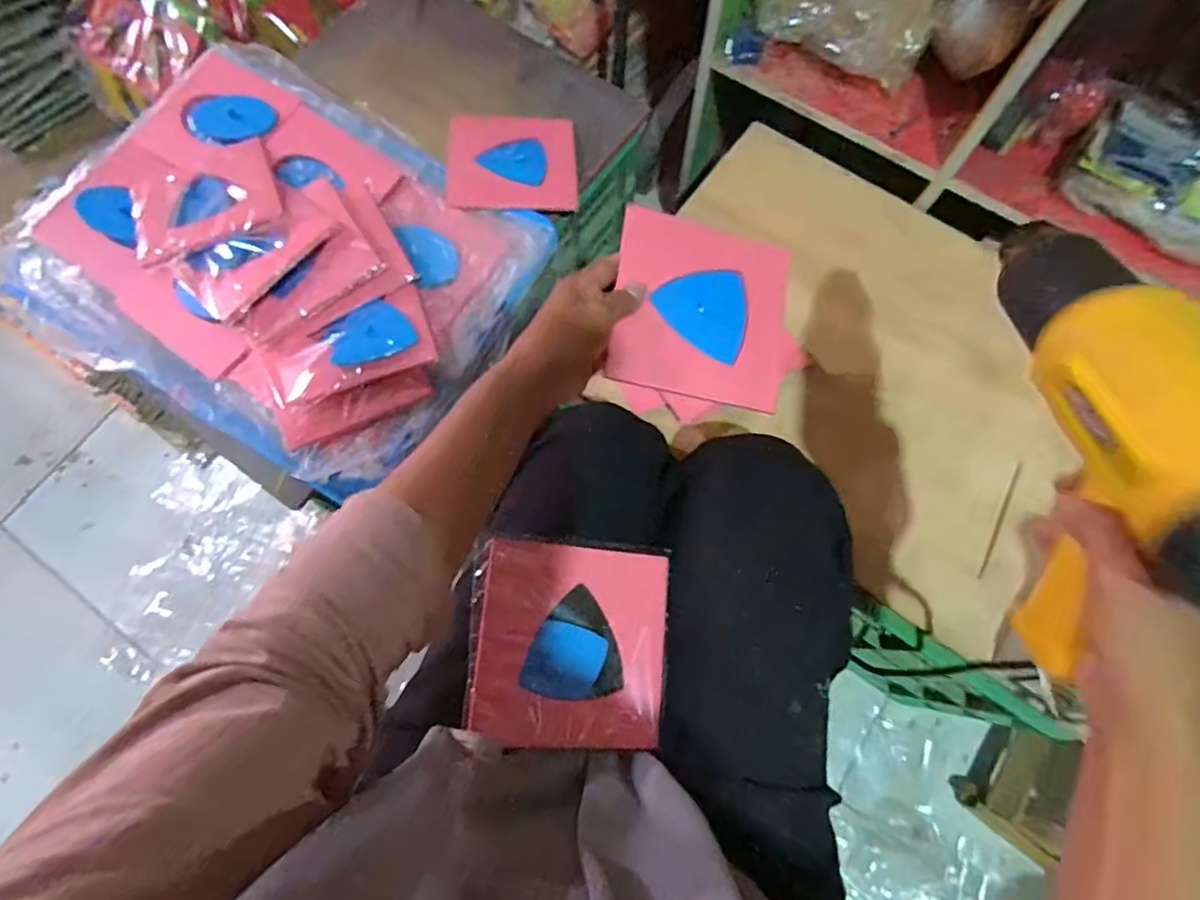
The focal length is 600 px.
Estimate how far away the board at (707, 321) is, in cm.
46.6
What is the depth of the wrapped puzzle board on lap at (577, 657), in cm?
43.9
